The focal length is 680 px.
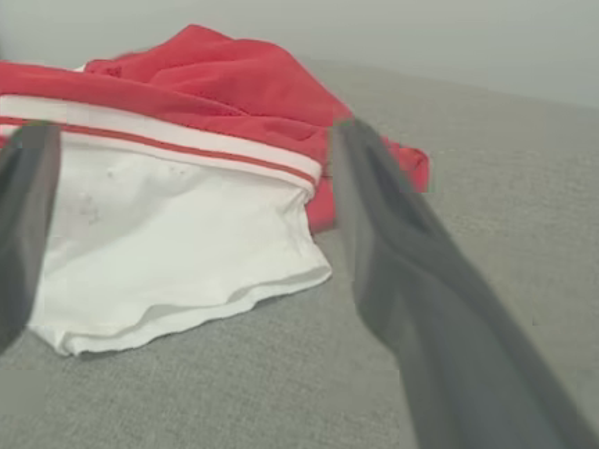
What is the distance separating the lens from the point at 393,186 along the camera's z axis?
0.303ft

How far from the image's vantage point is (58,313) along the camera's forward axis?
0.300m

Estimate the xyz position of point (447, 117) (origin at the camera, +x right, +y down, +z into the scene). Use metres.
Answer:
(0.099, -0.073, 0.469)

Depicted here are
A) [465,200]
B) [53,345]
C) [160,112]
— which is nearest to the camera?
[53,345]

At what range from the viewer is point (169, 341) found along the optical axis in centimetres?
29.7

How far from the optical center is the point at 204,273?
317 millimetres

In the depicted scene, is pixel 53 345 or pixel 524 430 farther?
pixel 53 345

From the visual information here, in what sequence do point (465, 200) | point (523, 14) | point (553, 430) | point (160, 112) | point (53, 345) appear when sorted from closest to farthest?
point (553, 430) → point (53, 345) → point (160, 112) → point (465, 200) → point (523, 14)

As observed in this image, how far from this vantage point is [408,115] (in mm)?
466

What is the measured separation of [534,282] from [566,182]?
9.8 centimetres

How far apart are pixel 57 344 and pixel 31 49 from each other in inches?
27.46

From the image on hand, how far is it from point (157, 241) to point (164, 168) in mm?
36

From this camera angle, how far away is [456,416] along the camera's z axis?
0.069 meters

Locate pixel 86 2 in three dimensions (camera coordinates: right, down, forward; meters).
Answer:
(-0.268, -0.277, 0.800)

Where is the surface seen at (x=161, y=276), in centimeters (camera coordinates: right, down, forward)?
(-6.4, 2.4, 31.5)

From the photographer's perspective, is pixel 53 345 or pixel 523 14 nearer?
pixel 53 345

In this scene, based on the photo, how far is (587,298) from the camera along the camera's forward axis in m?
0.328

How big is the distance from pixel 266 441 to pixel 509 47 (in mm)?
525

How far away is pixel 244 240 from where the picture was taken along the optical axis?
1.068 feet

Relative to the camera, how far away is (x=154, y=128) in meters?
0.327

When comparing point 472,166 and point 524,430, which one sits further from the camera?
point 472,166

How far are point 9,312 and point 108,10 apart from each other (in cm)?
79.0

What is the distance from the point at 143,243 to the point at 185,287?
31 millimetres
